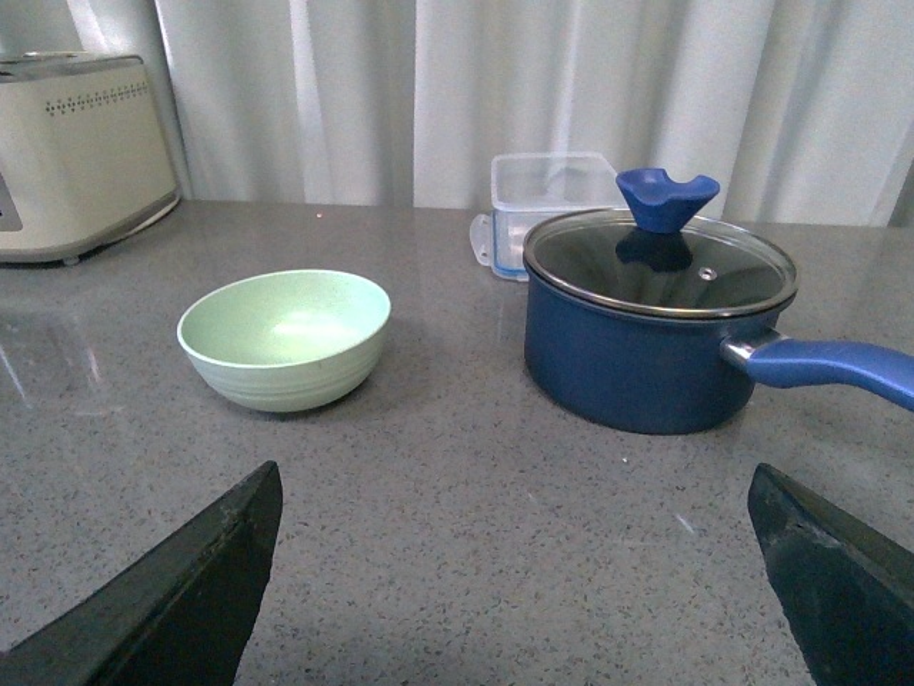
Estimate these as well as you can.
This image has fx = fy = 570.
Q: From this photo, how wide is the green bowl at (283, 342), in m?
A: 0.121 m.
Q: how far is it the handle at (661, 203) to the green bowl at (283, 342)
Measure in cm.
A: 27.3 cm.
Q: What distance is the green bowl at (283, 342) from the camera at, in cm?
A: 41.8 cm.
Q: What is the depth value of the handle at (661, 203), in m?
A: 0.323 m.
